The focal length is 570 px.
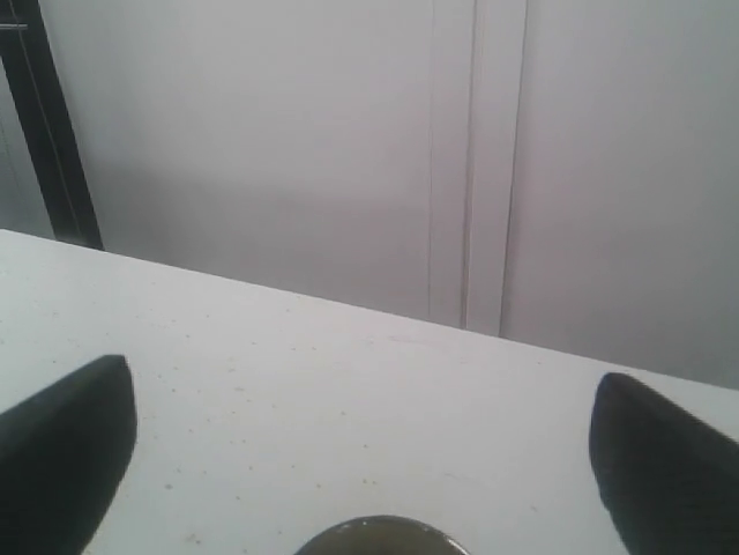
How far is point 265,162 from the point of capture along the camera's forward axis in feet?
3.053

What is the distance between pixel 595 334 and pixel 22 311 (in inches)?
26.43

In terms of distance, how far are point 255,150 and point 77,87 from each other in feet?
1.428

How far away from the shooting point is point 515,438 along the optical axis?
321mm

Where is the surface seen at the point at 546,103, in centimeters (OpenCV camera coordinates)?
(21.3, -17.7, 68.2)

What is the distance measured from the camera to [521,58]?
0.665 metres

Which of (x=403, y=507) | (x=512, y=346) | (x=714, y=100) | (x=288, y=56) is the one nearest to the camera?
(x=403, y=507)

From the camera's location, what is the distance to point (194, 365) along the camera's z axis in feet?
1.320

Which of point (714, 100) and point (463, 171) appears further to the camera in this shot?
point (463, 171)

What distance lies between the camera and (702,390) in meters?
0.345

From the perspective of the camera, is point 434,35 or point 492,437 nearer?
point 492,437

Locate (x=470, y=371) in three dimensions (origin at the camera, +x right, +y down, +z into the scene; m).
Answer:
(0.067, 0.079, 0.375)

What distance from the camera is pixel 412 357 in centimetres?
39.3

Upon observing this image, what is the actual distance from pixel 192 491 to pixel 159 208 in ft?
3.000

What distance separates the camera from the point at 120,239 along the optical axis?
1.253 m

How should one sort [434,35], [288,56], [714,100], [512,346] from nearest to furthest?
[512,346], [714,100], [434,35], [288,56]

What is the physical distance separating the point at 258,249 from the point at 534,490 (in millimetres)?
804

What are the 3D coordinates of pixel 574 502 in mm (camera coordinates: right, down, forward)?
(101, 122, 281)

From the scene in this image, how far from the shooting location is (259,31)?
2.714ft

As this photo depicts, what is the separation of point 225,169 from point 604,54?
2.037 ft

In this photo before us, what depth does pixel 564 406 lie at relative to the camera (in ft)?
1.120

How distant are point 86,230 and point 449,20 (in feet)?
3.081

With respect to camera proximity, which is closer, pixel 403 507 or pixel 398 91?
pixel 403 507
